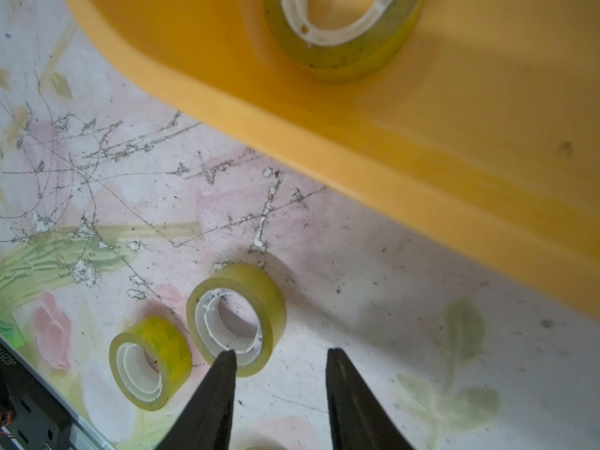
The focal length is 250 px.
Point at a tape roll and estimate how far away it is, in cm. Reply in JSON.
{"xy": [155, 341], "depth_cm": 14.0}
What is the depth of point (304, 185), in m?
0.11
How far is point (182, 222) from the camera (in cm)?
13.5
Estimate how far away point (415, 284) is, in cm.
9.8
